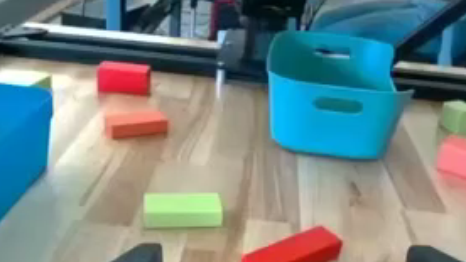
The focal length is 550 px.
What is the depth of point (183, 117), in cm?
61.9
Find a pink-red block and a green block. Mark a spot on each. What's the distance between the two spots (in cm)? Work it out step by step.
Pink-red block: pixel (299, 254), depth ≈ 38.6 cm
Green block: pixel (171, 208), depth ≈ 42.6 cm
Gap in the image plane ≈ 10.0 cm
Depth gap = 42.6 − 38.6 = 4.0 cm
Total distance = √(gap in the image plane² + depth gap²) = √(10.0² + 4.0²) = 10.8 cm
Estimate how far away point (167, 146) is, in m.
0.550
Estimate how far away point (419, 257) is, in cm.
10.1
